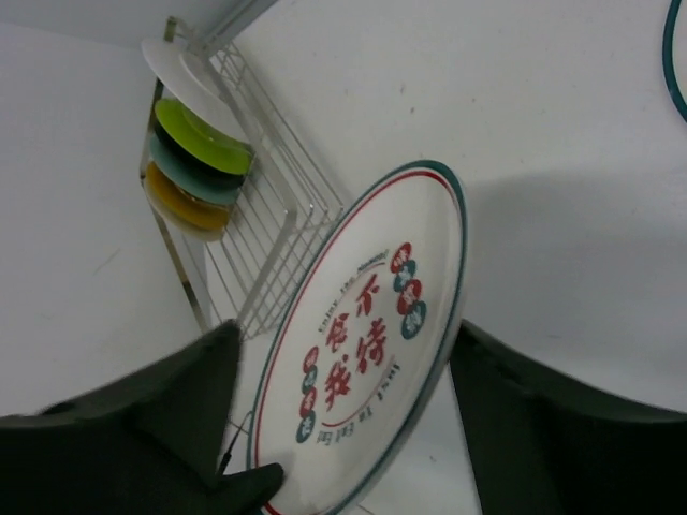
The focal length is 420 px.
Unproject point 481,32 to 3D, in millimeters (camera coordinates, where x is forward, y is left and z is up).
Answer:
(358, -113, 195)

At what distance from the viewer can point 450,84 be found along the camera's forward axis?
1.266 ft

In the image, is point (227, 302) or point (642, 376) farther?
point (227, 302)

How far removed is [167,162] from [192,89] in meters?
0.121

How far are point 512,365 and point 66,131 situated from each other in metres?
0.916

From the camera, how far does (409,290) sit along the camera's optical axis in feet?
0.500

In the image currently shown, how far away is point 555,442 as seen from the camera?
0.233 feet

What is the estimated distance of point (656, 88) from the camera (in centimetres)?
27.2

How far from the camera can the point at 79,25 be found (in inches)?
29.38

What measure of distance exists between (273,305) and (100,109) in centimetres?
53.6

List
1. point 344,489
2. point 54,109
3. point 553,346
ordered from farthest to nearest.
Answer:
1. point 54,109
2. point 553,346
3. point 344,489

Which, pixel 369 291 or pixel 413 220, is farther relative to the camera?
pixel 369 291

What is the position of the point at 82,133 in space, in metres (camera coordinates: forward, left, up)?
(0.788, 0.503, 0.239)

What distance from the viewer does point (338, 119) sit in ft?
1.662

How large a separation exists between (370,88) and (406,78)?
0.050 meters

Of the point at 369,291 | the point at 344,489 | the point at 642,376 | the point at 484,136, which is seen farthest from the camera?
the point at 484,136

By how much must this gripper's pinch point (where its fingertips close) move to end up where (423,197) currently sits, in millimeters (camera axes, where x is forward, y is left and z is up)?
(11, -30, 47)

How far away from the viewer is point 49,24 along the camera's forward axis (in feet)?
2.425

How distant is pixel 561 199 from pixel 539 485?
293 millimetres

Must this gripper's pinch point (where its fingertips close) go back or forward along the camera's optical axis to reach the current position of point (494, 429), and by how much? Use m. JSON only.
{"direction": "back", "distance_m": 0.048}

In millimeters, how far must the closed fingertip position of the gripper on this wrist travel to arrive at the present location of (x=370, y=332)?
28

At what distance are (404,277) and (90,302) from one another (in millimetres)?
835

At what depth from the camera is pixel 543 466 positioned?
76 millimetres

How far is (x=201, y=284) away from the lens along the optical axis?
89.7 centimetres

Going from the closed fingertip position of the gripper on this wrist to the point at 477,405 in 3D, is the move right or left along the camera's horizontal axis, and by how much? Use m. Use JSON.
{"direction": "right", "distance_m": 0.037}

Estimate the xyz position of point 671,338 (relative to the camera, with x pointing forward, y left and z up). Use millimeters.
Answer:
(282, -218, -53)

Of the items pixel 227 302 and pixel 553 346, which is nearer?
pixel 553 346
